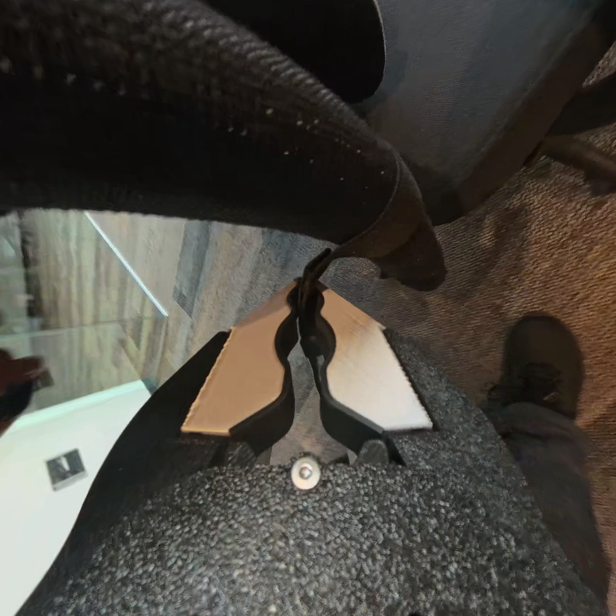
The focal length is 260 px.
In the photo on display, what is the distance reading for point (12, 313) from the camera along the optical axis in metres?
3.44

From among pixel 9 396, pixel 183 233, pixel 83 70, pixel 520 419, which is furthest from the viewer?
pixel 183 233

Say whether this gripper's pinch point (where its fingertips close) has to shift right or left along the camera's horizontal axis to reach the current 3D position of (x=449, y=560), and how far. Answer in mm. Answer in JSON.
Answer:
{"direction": "right", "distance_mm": 23}

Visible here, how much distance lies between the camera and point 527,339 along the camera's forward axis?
1.670 ft

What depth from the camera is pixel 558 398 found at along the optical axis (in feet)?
1.51

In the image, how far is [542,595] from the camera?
3.8 centimetres

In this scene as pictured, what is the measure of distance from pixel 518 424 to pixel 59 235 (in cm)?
404.8

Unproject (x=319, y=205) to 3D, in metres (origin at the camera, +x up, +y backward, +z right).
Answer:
(0.046, -0.116, 0.005)

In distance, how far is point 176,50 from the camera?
0.07 m

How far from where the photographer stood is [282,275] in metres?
0.91

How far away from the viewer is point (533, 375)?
0.49m

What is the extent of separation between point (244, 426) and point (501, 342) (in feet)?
2.14

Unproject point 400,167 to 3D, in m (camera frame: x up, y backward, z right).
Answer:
(0.070, -0.128, 0.046)

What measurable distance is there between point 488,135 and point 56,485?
1.79m

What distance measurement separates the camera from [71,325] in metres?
3.06

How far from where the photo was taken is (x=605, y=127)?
0.43 metres

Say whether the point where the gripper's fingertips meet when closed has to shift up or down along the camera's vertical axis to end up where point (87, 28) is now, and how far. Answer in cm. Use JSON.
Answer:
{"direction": "up", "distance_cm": 4.8}

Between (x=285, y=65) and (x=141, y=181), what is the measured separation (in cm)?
6.0

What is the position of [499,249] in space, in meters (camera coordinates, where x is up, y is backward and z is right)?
(0.122, -0.537, 0.398)

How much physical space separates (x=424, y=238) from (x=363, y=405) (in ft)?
0.55

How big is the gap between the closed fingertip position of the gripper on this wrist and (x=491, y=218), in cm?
57.0

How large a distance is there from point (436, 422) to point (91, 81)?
11.7 centimetres

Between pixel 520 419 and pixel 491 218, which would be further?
pixel 491 218

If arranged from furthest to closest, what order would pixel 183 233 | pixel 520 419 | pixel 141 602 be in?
pixel 183 233, pixel 520 419, pixel 141 602

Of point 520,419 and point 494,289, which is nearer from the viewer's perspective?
point 520,419

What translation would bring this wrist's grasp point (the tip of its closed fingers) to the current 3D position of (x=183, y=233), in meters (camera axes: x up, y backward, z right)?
(0.352, -1.117, -0.612)

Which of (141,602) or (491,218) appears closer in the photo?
(141,602)
